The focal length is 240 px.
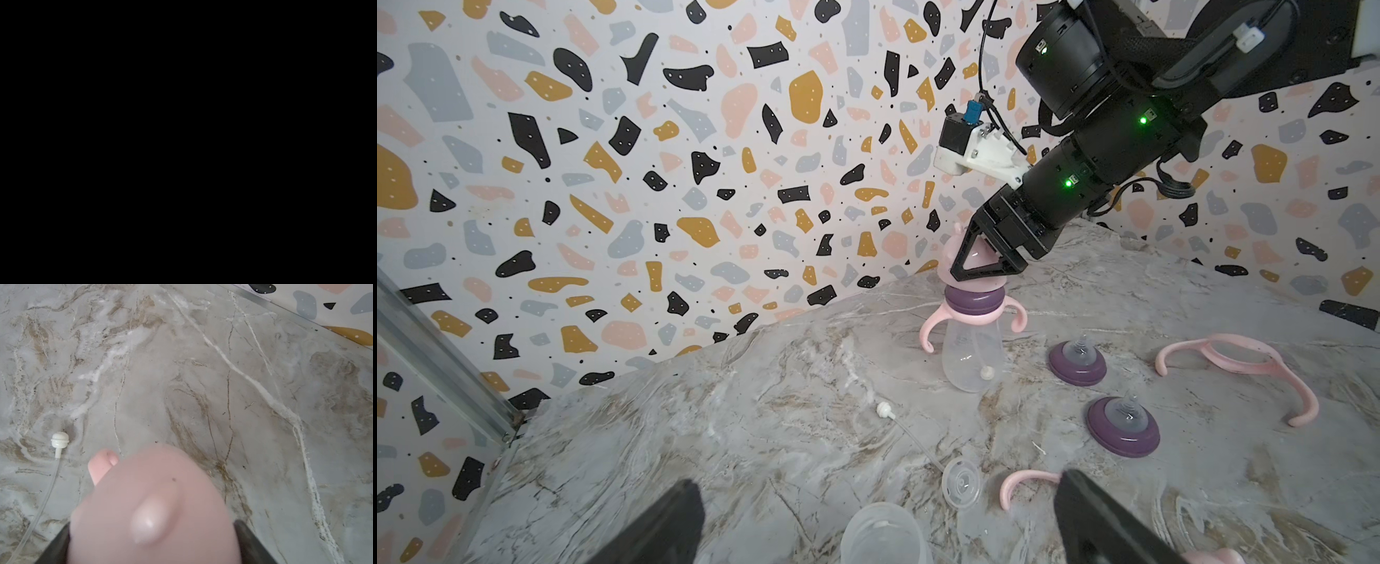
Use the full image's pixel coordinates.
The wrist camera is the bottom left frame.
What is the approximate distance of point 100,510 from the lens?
7.7cm

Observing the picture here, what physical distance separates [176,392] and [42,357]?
0.177m

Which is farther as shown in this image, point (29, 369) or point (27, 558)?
point (29, 369)

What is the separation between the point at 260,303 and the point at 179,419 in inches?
7.37

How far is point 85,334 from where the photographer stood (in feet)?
0.948

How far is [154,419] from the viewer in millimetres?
275

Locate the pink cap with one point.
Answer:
[151, 529]

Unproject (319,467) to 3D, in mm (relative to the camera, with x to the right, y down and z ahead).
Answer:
(139, 41, 281)

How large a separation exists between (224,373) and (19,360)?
26.1cm

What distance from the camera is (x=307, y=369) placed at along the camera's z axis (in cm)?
30.4

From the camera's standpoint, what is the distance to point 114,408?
0.895 feet

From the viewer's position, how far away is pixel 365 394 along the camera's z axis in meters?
0.303

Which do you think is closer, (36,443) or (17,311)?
(36,443)

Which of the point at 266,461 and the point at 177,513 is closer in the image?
the point at 177,513

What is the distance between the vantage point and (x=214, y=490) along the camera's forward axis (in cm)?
9.3

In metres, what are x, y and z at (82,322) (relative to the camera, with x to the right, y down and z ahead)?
(-0.140, -0.127, 0.292)

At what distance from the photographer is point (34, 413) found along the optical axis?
263 millimetres

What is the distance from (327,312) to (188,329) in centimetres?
18.1
